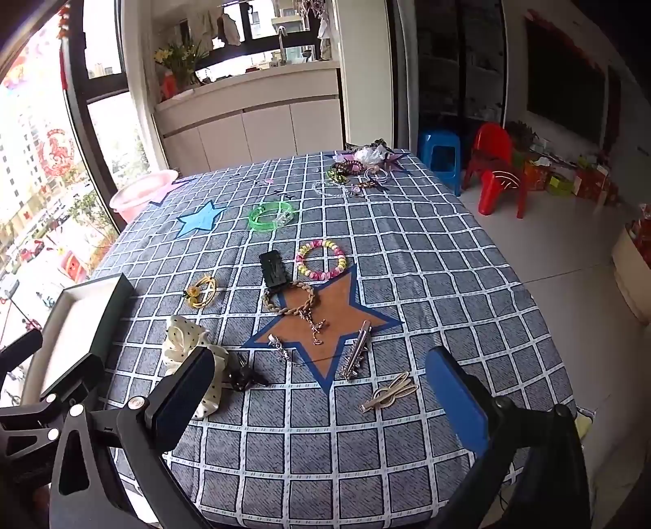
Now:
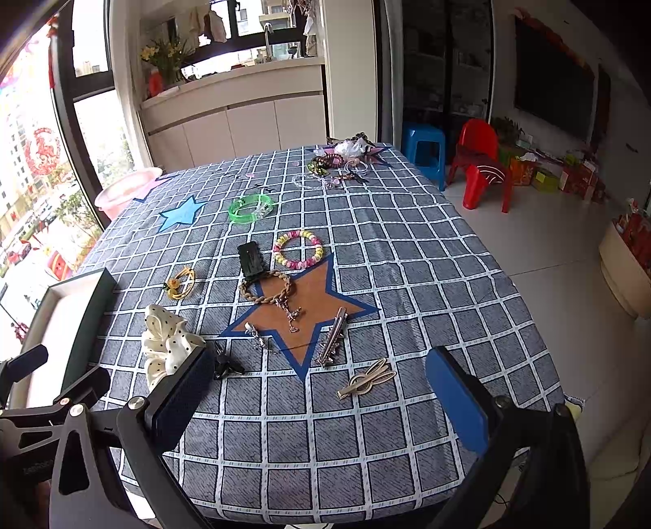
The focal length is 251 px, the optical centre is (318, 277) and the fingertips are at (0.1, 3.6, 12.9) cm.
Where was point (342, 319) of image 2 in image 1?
[366, 332]
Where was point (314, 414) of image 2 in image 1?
[338, 427]
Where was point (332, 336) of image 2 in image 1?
[356, 350]
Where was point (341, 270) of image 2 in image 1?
[365, 282]
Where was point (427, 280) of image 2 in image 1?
[449, 293]
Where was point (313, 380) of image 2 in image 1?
[337, 393]
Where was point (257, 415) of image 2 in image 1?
[280, 427]
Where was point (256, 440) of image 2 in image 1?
[279, 452]
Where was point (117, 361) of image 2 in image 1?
[135, 369]
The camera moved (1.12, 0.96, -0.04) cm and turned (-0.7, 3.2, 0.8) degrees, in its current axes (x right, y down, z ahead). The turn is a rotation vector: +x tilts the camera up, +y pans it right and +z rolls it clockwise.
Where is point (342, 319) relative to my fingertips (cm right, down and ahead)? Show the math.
Match in image 1: (366, 332)
Lens distortion: too large to triangulate
Depth by eye ≈ 23.9 cm
Right of the camera = (x - centre x) · depth / focal length = (342 - 318) · 23.9 / 251 = 2.3 cm
Down from the camera = (y - centre y) · depth / focal length = (319 - 277) · 23.9 / 251 = 4.0 cm
Offset = (right, down, depth) - fingertips = (2.3, 4.0, 23.9) - (0.1, 3.6, 12.9) = (2.2, 0.4, 11.0) cm
Between the fingers? no
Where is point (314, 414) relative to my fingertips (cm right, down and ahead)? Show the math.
Match in image 1: (338, 427)
Lens distortion: too large to triangulate
Depth by eye ≈ 18.6 cm
Right of the camera ≈ -0.3 cm
Down from the camera ≈ 11.3 cm
Offset = (right, down, depth) - fingertips = (-0.3, 11.3, 18.6) - (0.1, 3.6, 12.9) = (-0.4, 7.7, 5.7) cm
Between the fingers? no
